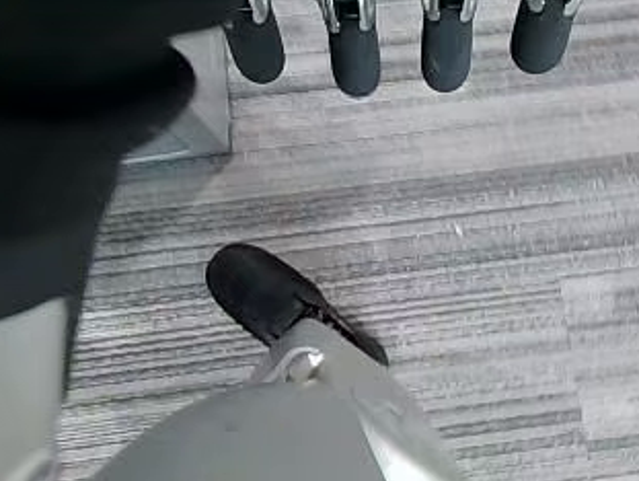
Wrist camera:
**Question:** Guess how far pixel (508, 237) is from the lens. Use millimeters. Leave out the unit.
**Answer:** 529

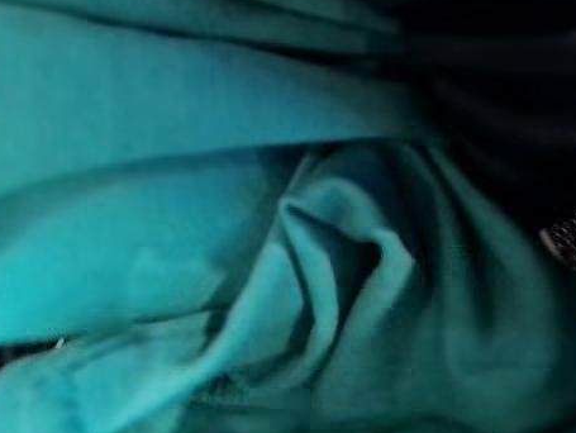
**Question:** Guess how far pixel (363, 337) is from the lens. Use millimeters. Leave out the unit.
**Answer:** 65

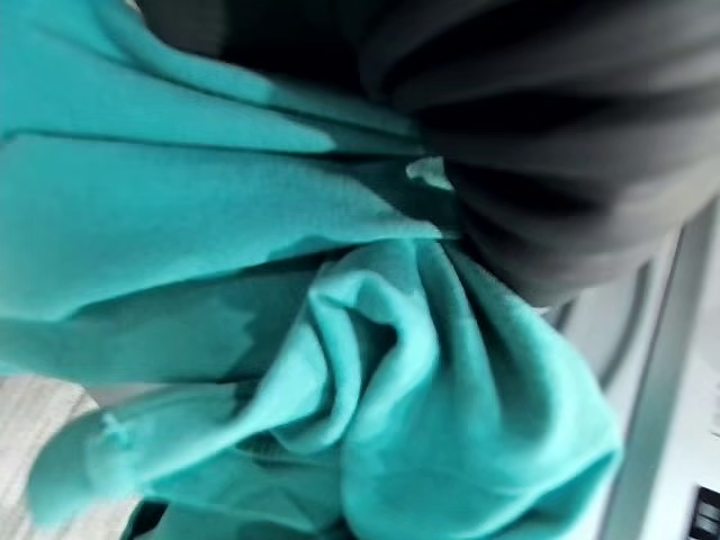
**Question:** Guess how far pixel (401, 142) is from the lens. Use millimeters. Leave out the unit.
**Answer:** 75

